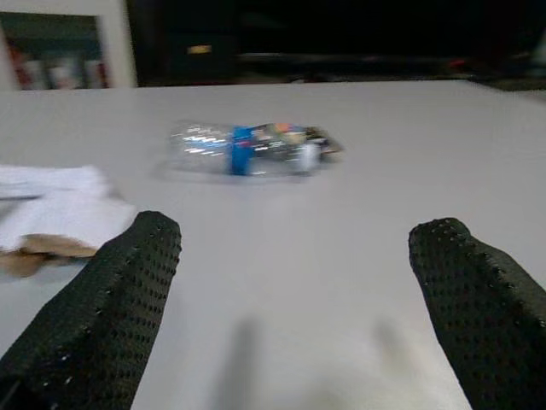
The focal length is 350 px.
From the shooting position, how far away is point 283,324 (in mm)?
199

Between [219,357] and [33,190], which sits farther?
[33,190]

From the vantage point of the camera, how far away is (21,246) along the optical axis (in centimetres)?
22.4

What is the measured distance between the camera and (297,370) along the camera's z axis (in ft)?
0.574

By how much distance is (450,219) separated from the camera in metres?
0.091

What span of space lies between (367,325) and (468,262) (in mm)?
139

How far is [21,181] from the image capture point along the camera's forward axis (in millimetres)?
294

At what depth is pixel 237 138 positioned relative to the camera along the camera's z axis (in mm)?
336

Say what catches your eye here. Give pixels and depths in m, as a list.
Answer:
- paper (59, 214): 0.251 m
- bottle (246, 150): 0.339 m

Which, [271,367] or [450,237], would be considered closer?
[450,237]

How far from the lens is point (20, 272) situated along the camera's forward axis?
0.222 metres

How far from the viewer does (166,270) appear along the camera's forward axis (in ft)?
0.292

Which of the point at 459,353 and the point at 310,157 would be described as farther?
the point at 310,157

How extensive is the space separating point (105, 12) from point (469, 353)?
108.7 cm

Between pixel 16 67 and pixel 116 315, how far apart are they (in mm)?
1129

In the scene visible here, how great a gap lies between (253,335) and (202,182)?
0.601ft

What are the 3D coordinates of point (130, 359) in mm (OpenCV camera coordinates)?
(-28, 32, 70)

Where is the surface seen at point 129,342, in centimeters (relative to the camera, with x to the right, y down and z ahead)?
(-2.8, 2.8, 6.8)
